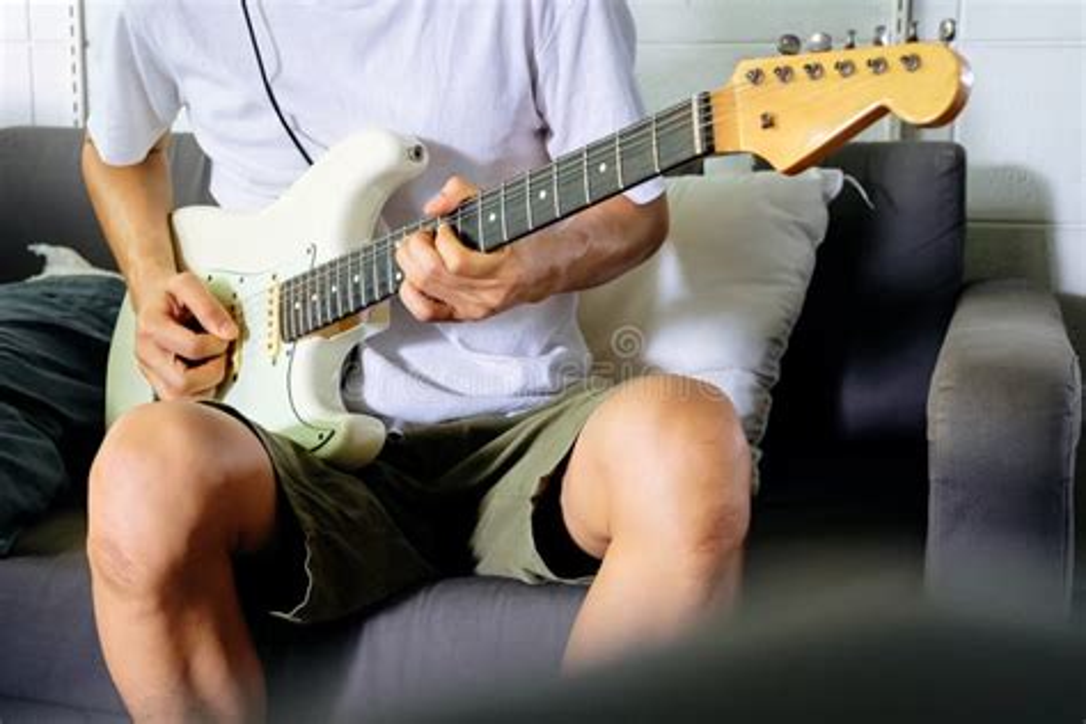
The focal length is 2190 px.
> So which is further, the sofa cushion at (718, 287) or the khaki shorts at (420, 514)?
sofa cushion
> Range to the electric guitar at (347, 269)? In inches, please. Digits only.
89.8
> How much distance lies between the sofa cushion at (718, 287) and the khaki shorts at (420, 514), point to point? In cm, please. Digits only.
55.7
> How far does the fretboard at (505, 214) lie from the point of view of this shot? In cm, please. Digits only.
215.7
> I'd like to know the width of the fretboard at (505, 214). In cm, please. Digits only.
5.0
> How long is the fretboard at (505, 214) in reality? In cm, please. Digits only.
46.2
